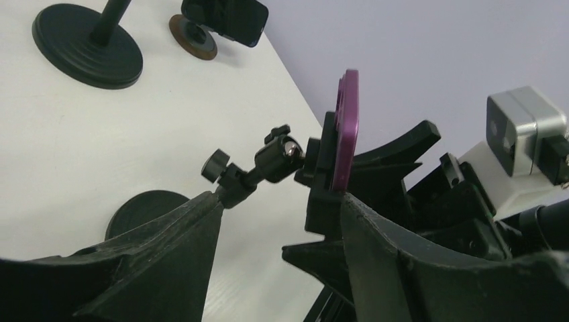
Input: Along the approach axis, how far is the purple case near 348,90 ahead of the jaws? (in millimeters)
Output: 46mm
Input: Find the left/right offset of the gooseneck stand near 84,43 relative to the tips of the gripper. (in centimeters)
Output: 23cm left
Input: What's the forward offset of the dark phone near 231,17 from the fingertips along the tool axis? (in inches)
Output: 16in
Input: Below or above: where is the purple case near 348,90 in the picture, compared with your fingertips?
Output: above
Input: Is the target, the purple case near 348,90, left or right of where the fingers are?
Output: right
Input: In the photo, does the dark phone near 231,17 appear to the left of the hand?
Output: yep
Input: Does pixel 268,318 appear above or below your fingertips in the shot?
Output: below
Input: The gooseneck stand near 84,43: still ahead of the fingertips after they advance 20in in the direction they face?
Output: nope
